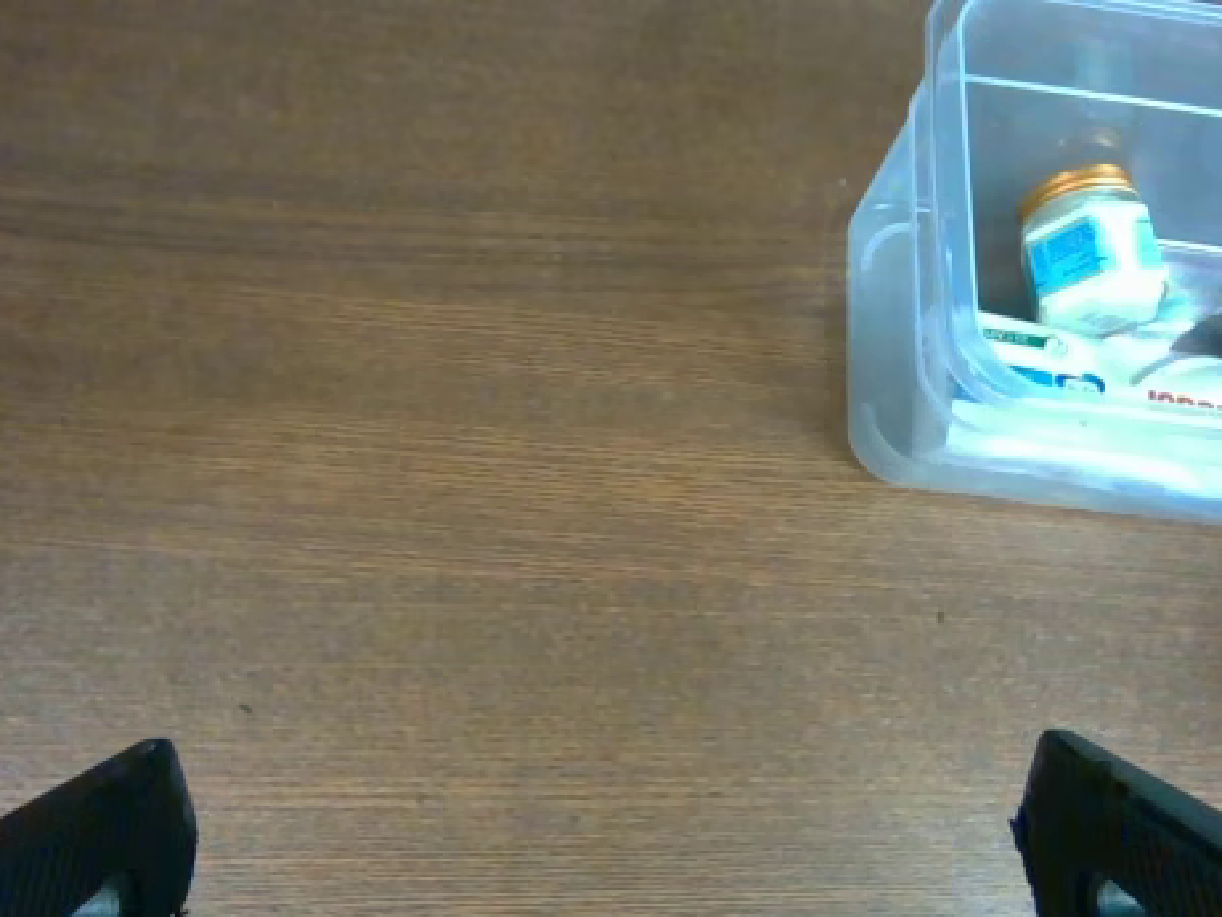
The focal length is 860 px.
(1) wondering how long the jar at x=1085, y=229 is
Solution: Approx. 5.8 cm
